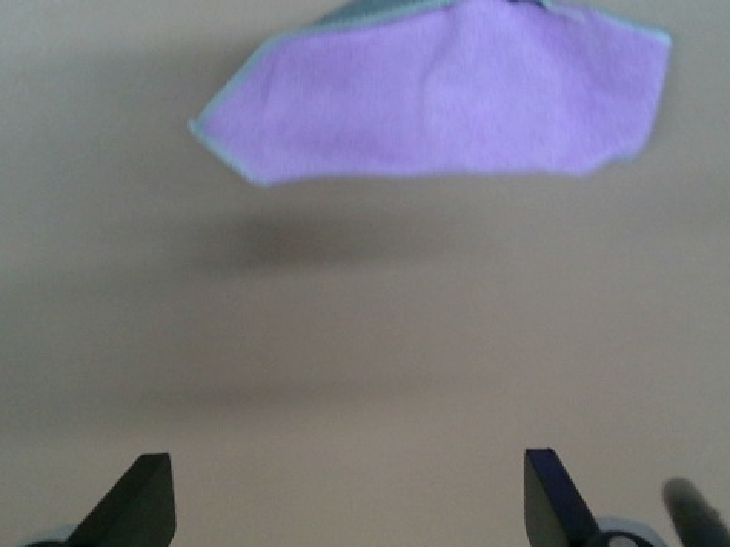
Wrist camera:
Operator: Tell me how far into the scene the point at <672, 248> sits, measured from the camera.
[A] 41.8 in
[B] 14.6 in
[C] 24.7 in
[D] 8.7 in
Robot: [B] 14.6 in
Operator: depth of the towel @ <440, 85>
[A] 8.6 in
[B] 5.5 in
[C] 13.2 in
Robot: [C] 13.2 in
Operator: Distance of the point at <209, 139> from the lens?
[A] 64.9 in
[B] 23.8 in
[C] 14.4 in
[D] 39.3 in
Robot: [C] 14.4 in
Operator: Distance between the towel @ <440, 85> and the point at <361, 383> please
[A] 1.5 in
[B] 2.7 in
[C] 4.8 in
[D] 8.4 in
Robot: [D] 8.4 in
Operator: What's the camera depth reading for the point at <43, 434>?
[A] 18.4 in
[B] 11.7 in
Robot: [A] 18.4 in
